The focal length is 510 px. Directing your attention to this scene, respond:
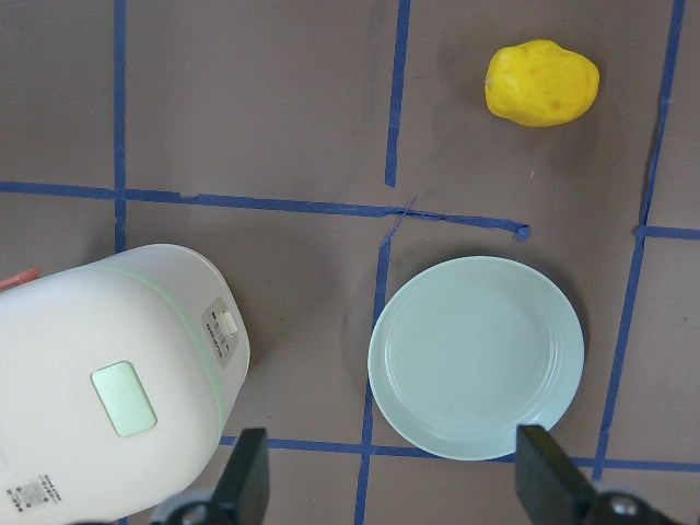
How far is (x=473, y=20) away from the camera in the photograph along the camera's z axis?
0.429 metres

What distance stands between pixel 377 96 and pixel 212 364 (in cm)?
26.3

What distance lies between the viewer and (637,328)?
48.1 centimetres

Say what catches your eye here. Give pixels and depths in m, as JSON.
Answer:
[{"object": "small latch", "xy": [225, 326], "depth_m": 0.394}]

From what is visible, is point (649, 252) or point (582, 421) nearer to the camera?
point (649, 252)

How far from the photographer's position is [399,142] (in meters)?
0.449

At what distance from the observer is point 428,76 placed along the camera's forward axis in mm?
438

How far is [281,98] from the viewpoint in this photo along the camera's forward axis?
44.2cm

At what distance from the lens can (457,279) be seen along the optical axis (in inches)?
18.02

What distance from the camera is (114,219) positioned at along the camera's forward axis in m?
0.462

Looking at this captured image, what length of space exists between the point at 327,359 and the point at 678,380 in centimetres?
34.3

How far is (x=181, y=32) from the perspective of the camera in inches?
17.00

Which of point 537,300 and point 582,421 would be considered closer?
point 537,300

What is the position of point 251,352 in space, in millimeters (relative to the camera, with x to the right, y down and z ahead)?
(-101, 90, 485)

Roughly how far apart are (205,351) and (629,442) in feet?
1.406

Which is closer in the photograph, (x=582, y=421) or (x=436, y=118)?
(x=436, y=118)

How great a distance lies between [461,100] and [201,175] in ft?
0.785

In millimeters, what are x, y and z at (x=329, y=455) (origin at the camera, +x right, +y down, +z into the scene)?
(-27, 197, 505)
